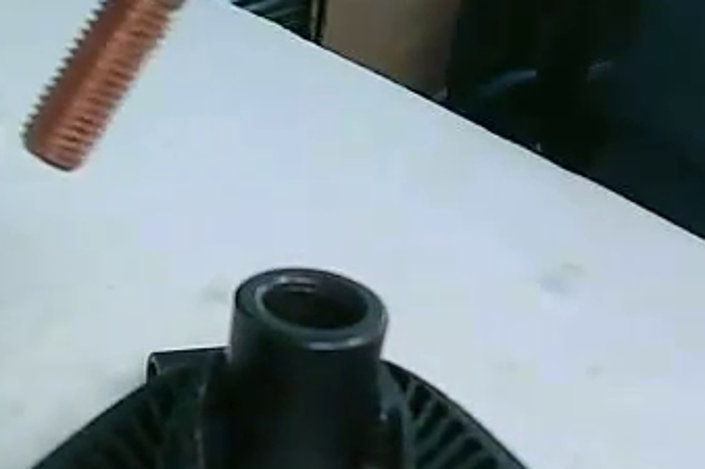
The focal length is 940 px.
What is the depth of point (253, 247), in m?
0.367
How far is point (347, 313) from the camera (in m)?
0.127
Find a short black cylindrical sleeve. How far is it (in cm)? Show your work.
Pixel: (303, 436)
Edge pixels: (209, 408), (378, 436)
Size in the image = √((378 - 209)² + (436 - 408)²) = 171 px
True size ≈ 2.2 cm
Distance = focal length × true size / size in the image = 940 × 2.2 / 171 = 12.1 cm
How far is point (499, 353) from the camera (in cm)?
34.1
